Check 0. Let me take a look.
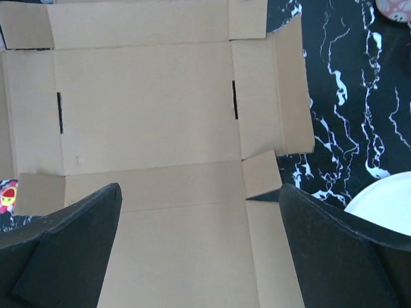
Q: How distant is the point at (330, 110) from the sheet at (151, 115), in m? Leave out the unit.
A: 0.252
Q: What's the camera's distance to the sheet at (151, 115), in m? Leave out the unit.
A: 0.394
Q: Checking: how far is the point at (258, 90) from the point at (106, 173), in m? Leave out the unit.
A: 0.243
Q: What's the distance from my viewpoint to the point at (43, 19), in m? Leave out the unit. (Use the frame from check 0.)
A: 0.345
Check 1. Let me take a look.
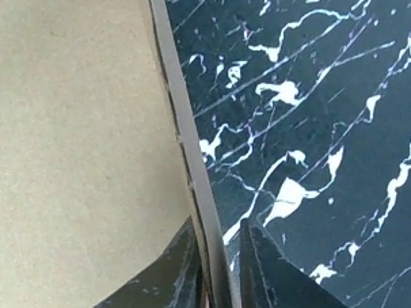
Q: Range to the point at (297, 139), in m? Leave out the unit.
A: 0.242
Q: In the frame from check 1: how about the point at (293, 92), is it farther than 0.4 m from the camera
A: No
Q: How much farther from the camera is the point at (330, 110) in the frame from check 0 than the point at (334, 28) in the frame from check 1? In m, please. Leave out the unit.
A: 0.143
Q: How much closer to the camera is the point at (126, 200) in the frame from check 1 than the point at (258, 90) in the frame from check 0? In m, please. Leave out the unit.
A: 0.189
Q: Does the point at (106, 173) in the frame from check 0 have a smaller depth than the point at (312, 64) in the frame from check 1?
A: No
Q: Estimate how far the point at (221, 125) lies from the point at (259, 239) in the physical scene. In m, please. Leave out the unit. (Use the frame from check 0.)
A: 0.165
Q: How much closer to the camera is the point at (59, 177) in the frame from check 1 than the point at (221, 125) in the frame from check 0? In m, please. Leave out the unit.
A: 0.198
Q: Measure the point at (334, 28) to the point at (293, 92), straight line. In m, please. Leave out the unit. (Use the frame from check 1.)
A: 0.037
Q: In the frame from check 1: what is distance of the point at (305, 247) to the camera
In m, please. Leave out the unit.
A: 0.249
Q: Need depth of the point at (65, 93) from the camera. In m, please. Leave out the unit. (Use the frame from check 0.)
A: 0.362
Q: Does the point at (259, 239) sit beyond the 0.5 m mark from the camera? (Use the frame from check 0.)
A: No
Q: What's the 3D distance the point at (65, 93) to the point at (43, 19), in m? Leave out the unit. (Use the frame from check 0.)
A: 0.096
